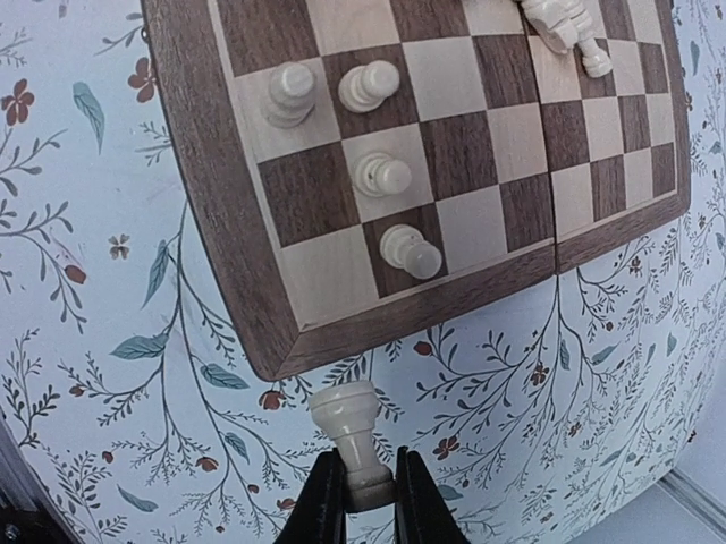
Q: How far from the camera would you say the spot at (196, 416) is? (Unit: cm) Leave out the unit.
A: 16.8
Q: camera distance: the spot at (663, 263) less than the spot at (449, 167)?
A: nope
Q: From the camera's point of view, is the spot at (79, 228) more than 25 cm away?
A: nope
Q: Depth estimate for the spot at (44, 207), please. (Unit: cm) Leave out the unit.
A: 12.2
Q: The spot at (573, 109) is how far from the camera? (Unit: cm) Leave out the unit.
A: 14.9
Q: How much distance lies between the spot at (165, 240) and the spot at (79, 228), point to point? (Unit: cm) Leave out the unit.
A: 3.9
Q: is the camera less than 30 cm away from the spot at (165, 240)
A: yep
